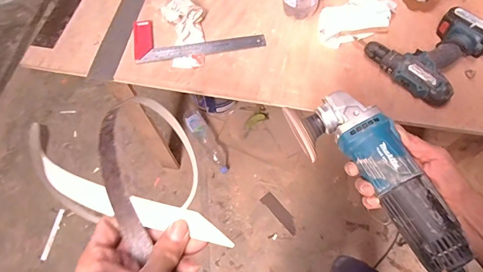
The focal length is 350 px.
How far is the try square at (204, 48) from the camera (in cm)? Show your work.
Endpoints: (133, 51), (264, 35)
Physical span ~ 31.2 cm
Span in pixels = sqrt((264 - 133)**2 + (51 - 35)**2) = 132 px
Depth = focal length * physical span / span in pixels = 350 * 31.2 / 132 = 82.7 cm
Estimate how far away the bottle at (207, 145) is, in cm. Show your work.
Endpoints: (187, 111), (227, 171)
Physical span ~ 33.1 cm
Span in pixels = sqrt((227 - 187)**2 + (171 - 111)**2) = 72 px
Depth = focal length * physical span / span in pixels = 350 * 33.1 / 72 = 160.9 cm
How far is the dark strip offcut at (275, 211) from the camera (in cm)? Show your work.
Endpoints: (262, 196), (296, 232)
Physical span ~ 20.6 cm
Span in pixels = sqrt((296 - 262)**2 + (232 - 196)**2) = 50 px
Depth = focal length * physical span / span in pixels = 350 * 20.6 / 50 = 144.2 cm
